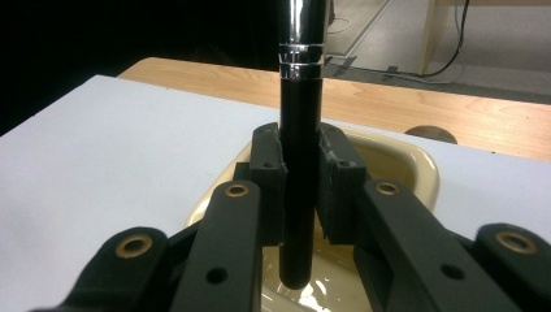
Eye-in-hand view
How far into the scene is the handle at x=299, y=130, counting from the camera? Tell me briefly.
The handle at x=299, y=130 appears at a camera distance of 9.4 cm.

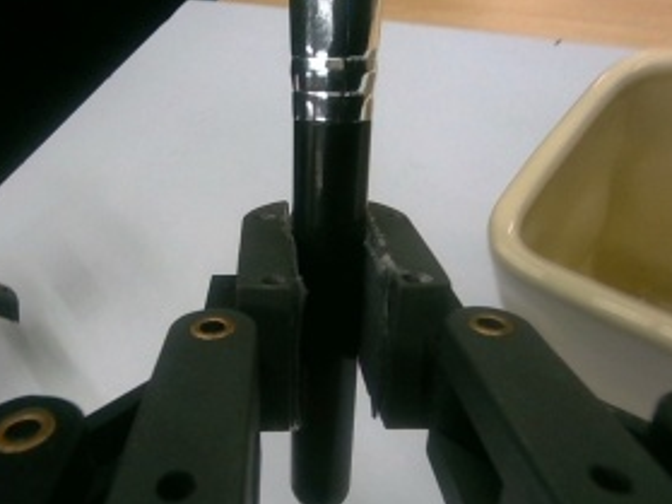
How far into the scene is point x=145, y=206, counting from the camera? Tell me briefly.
Point x=145, y=206 appears at a camera distance of 38.1 cm.

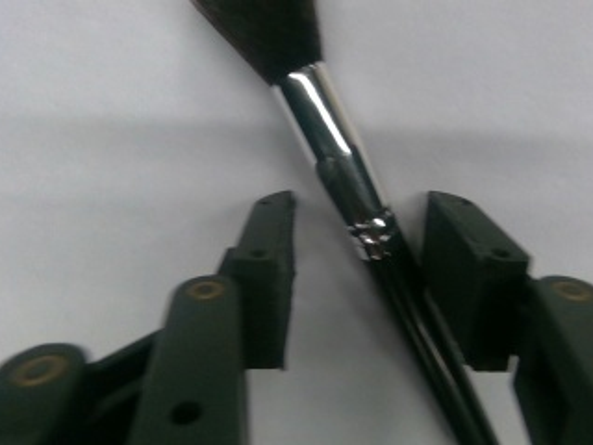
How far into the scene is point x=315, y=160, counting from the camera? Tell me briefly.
Point x=315, y=160 appears at a camera distance of 8.3 cm.

